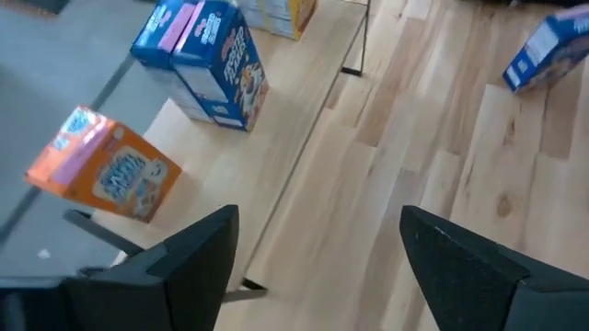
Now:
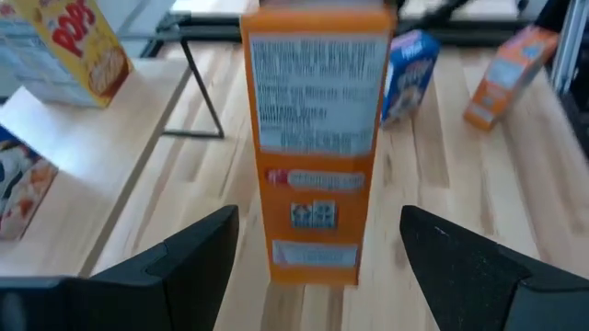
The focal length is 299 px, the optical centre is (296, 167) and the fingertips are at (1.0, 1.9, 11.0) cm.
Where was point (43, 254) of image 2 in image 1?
[268, 146]
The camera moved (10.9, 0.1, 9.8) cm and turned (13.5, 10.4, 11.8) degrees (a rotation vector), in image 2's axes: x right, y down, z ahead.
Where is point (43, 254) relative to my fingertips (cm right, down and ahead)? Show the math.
Same point in image 1: (268, 146)
Lens distortion: small
Corrected for the turn = (268, 146) rotated by (-13.5, -10.4, -11.8) degrees = (215, 230)
Shift in x = 215 - 43 = 172 px
Pixels from centre = 215 - 296 = -81 px
Depth = (focal length * move right - pixels from centre * move ahead) / shift = (299 * 10.9 - (-81) * 9.8) / 172 = (3259.1 - (-793.8)) / 172 = 4052.9 / 172 = 23.6 cm
Right of the camera: about -20.2 cm
Down from the camera: about 6.9 cm
From the fingertips = (right, down, depth) - fingertips = (-20.2, 6.9, 23.6) - (1.0, 1.9, 11.0) = (-21.2, 5.0, 12.6) cm
Between the fingers? no
